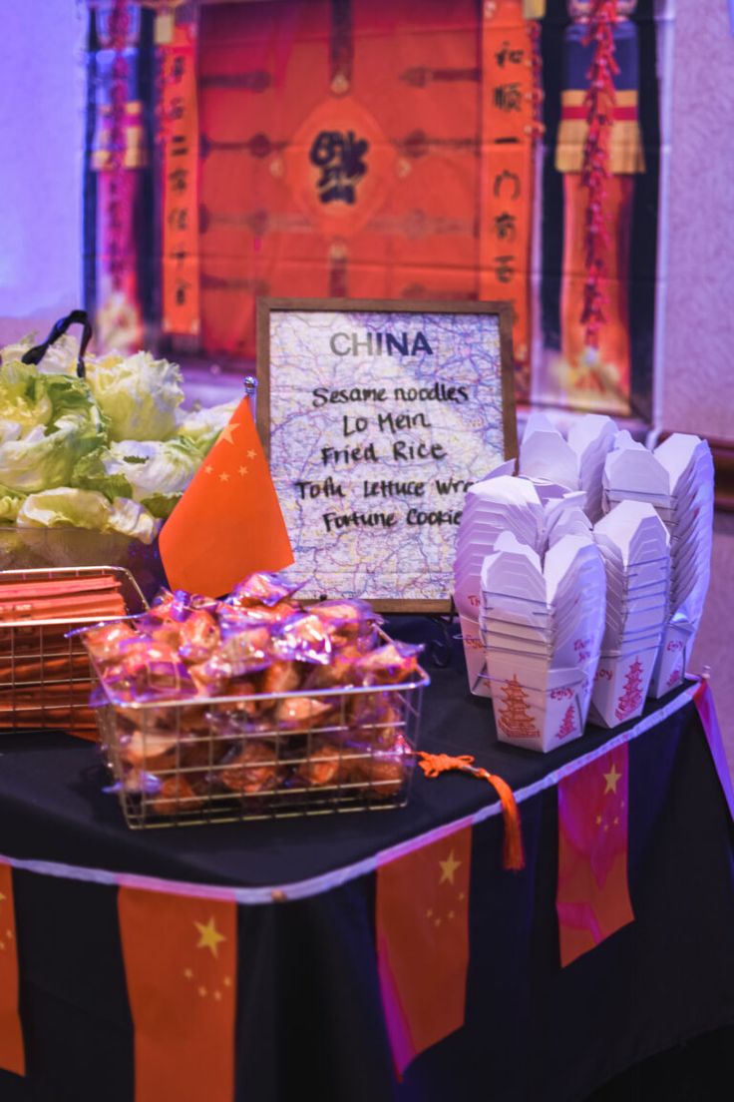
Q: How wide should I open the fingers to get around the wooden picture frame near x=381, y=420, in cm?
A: I'd estimate 26.3 cm.
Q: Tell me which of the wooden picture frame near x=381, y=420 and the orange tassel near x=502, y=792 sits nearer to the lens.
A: The orange tassel is nearer.
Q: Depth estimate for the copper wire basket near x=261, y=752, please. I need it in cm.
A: 134.9 cm.
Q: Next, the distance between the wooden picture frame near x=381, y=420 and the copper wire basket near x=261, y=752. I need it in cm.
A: About 58.1 cm, straight-line.
